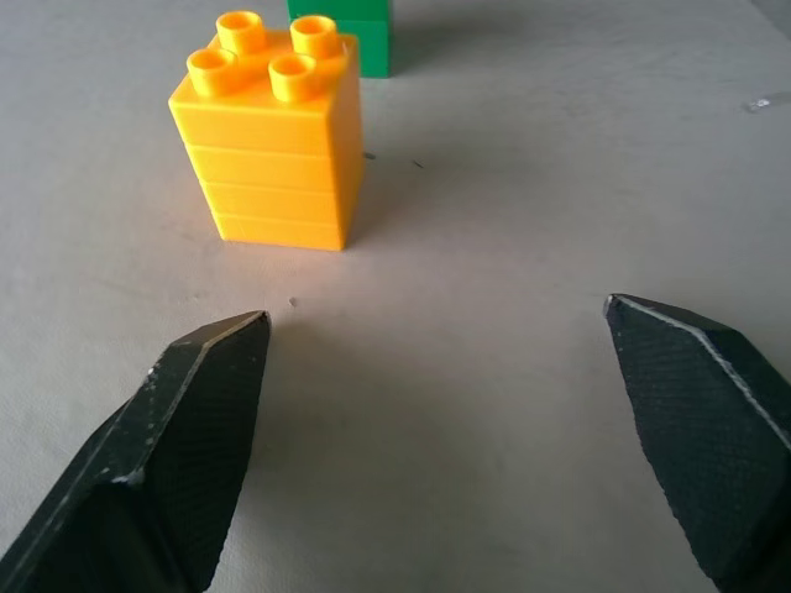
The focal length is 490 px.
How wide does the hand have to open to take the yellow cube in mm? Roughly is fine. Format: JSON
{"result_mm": 39}

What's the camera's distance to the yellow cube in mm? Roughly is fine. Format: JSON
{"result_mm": 96}

